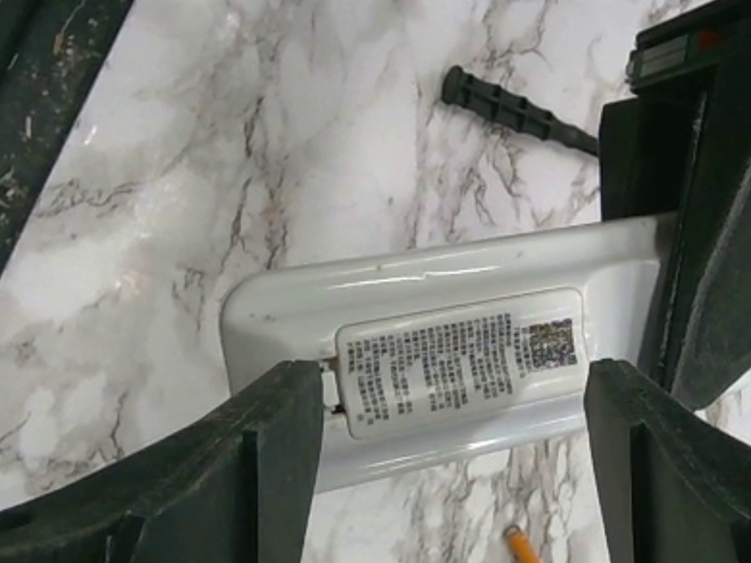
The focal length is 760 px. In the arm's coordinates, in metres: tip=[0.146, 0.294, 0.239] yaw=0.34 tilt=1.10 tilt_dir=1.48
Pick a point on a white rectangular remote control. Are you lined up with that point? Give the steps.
White rectangular remote control: at (443, 361)
Spot straight below the gripper: (422, 375)
Offset right in the image ~ 0.005 m
Offset up in the image ~ 0.002 m
Image right, in the arm's axes = (cos(yaw), sin(yaw)) = (cos(0.34), sin(0.34)) = (0.943, 0.333)
Image up, in the arm's axes = (-sin(yaw), cos(yaw)) = (-0.333, 0.943)
Move = offset right * image right + offset up * image up = 0.005 * (0.943, 0.333) + 0.002 * (-0.333, 0.943) = (0.004, 0.004) m
Goal = tip + move = (0.146, 0.294) + (0.004, 0.004) = (0.150, 0.298) m
Distance to move = sqrt(0.004**2 + 0.004**2) = 0.006 m
Lined up (within 0.02 m)? 0.006 < 0.02, so yes
